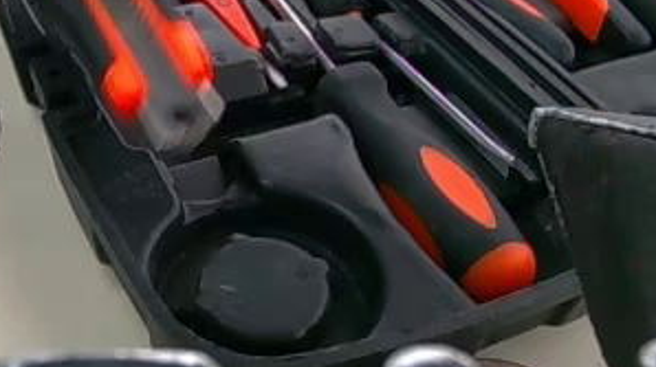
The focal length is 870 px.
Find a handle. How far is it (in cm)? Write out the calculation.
Location: (436, 198)
Edge pixels: (392, 213), (453, 156)
Apparent size = √((453 − 392)² + (213 − 156)²) = 83 px
Actual size ≈ 2.4 cm
Depth = focal length × actual size / apparent size = 870 × 2.4 / 83 = 25.2 cm
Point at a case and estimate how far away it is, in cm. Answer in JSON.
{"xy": [256, 251], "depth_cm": 22.8}
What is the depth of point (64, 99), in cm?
25.6
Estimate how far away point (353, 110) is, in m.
0.26
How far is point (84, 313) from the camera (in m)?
0.23
